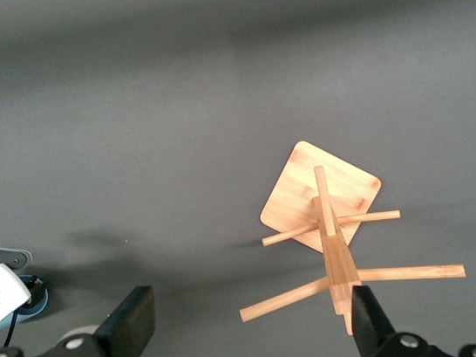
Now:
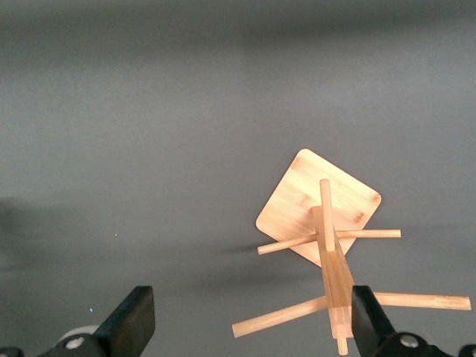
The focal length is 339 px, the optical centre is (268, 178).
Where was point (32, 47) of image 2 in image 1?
[30, 66]
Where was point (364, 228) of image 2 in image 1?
[365, 212]
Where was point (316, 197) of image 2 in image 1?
[316, 187]
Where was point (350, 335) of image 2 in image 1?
[351, 313]
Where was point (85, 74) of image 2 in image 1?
[83, 88]
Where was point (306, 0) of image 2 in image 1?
out of view
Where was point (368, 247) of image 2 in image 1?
[370, 230]
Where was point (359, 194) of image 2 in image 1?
[359, 180]
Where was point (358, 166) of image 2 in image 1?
[356, 153]
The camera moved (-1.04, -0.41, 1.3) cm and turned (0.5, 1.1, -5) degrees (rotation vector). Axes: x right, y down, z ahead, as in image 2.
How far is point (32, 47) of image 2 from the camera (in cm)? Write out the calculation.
In image 1: (30, 66)
Lens distortion: small
Corrected for the turn = (30, 66) rotated by (-0.5, -1.1, 5) degrees = (32, 47)
Shift in x = 32 − 32 = 0 px, too small to triangulate
Estimated depth ≈ 59.4 cm
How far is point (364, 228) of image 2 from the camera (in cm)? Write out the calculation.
In image 1: (365, 212)
Lens distortion: small
Corrected for the turn = (365, 212) rotated by (-0.5, -1.1, 5) degrees = (355, 223)
Shift in x = 355 − 364 = -9 px, too small to triangulate
Estimated depth ≈ 58.4 cm
